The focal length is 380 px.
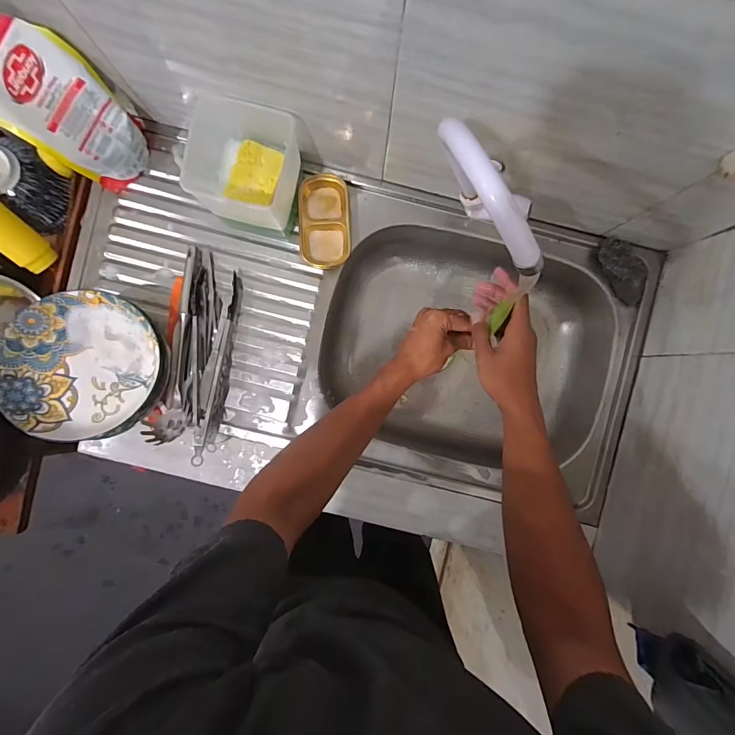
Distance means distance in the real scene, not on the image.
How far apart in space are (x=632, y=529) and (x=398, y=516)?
367mm

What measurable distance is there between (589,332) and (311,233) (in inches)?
21.52

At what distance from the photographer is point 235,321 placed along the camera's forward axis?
0.663 m

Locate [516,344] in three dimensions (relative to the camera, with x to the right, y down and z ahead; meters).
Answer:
(0.179, -0.028, 0.460)

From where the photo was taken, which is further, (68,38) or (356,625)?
(68,38)

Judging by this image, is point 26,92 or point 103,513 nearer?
point 26,92

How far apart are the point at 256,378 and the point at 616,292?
2.127ft

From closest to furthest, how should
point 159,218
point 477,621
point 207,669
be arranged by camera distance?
point 207,669 → point 159,218 → point 477,621

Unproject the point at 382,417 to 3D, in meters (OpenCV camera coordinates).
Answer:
(0.020, 0.066, 0.507)

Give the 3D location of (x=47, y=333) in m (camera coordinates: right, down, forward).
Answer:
(-0.492, -0.053, 0.591)

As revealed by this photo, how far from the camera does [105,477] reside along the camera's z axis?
1392 millimetres

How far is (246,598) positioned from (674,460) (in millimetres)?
595

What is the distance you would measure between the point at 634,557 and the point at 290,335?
0.650 m

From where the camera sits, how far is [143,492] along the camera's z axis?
146.4 centimetres

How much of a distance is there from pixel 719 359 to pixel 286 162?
25.63 inches

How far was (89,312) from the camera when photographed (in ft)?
1.949

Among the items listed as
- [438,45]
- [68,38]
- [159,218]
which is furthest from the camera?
[159,218]

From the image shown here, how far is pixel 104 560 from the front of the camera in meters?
1.401

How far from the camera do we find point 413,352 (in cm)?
51.0

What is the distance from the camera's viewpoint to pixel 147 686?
203mm

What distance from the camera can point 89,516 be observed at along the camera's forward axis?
4.522 feet

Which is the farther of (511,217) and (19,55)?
(19,55)

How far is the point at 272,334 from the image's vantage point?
674 millimetres
